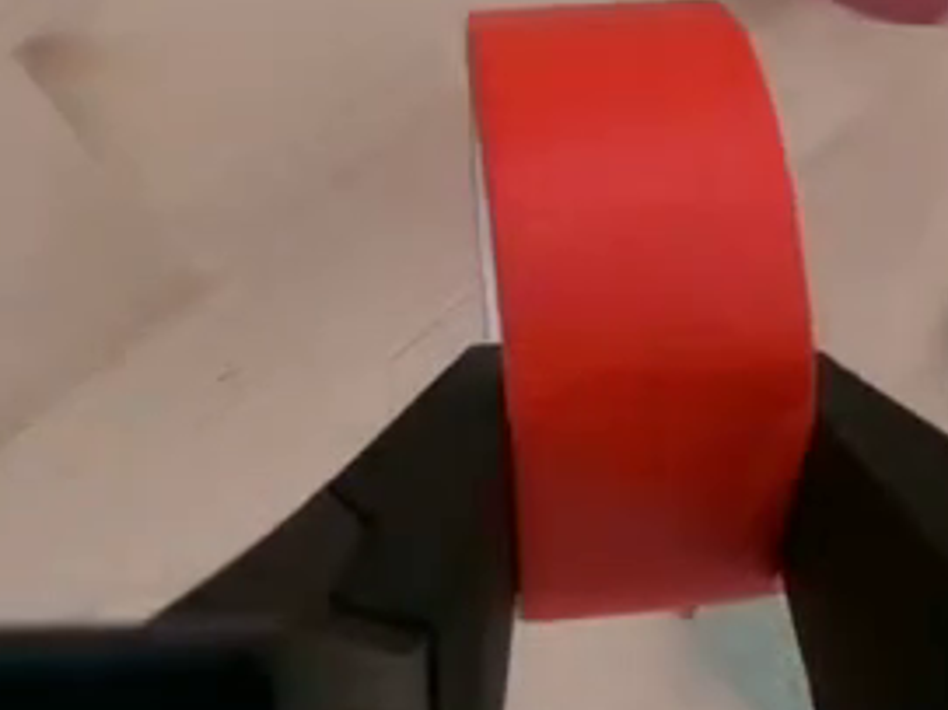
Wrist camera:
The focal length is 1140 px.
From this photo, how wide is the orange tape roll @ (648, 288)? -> around 2.4 centimetres
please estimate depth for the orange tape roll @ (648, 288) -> around 8.9 centimetres
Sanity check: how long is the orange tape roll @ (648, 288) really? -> around 5.4 centimetres
